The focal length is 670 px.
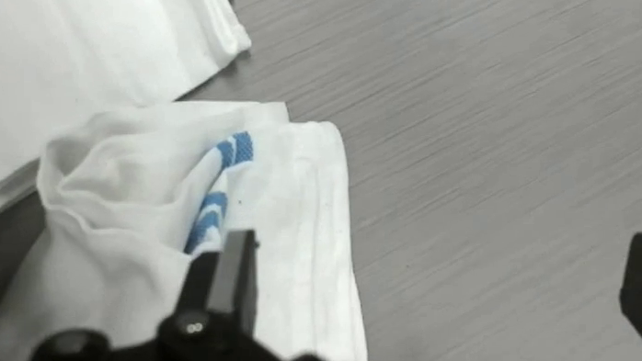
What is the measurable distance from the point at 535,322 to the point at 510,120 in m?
0.119

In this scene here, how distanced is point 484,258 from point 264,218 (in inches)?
5.44

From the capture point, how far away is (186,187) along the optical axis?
0.996 feet

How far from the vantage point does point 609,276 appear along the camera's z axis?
16.06 inches

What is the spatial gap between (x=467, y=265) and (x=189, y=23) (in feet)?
0.657

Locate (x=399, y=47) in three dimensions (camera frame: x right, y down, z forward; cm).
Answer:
(4.2, -7.2, 36.6)

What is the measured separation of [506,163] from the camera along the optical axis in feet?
1.265

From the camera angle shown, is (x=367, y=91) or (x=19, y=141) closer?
(x=19, y=141)

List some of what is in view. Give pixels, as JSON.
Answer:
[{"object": "crumpled cloth", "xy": [126, 224]}]

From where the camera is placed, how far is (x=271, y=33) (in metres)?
0.347

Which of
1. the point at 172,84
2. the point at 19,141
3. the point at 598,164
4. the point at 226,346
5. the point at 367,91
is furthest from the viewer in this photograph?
the point at 598,164

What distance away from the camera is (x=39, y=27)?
0.299m

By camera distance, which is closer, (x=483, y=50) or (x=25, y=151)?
(x=25, y=151)

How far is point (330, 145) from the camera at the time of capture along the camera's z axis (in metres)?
0.345

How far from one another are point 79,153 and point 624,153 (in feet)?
1.011

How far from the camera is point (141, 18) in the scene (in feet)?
1.037

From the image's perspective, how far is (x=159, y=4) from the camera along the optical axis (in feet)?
1.048

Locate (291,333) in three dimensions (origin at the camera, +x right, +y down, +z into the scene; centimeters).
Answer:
(-1.4, 7.3, 31.8)
